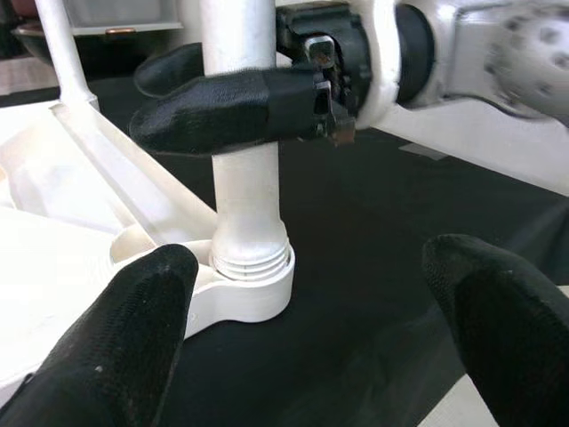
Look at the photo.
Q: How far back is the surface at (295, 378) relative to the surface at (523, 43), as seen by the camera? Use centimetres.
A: 4.9 cm
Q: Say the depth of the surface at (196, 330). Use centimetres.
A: 22.3 cm
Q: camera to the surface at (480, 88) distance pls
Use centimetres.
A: 18.0 cm
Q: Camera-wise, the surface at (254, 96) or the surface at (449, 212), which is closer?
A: the surface at (254, 96)
